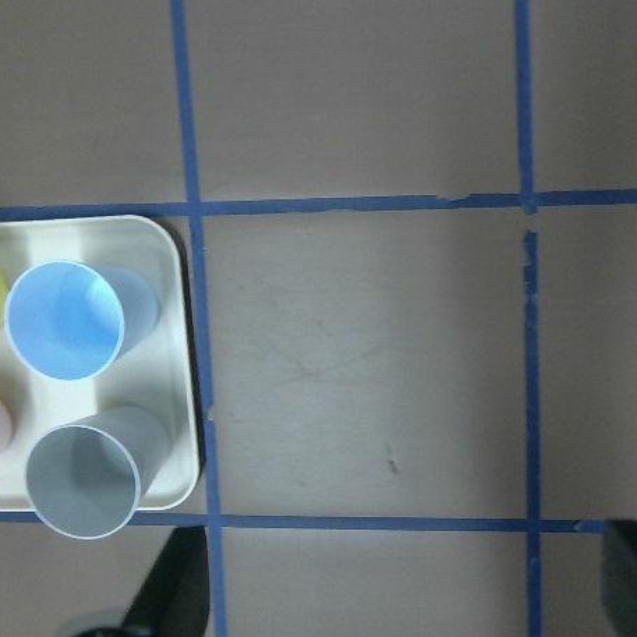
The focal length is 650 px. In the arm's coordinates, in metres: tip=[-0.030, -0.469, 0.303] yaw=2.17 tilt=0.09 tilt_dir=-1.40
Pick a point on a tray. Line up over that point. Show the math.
Tray: pixel (149, 378)
Where the gripper would land: (407, 350)
Offset right in the picture: about -0.194 m
Offset up in the picture: about -0.020 m
Picture right, in the arm's axes = (cos(yaw), sin(yaw)) = (cos(2.17), sin(2.17)) = (-0.564, 0.826)
Picture up, in the arm's axes = (-sin(yaw), cos(yaw)) = (-0.826, -0.564)
Move = offset right * picture right + offset up * picture up = -0.194 * (-0.564, 0.826) + (-0.020) * (-0.826, -0.564) = (0.126, -0.149) m
Goal = tip + move = (-0.030, -0.469) + (0.126, -0.149) = (0.096, -0.618) m
Length of the move = sqrt(0.126^2 + (-0.149)^2) = 0.195 m
Lined up before moving (within 0.02 m)? 0.195 >= 0.02, so no
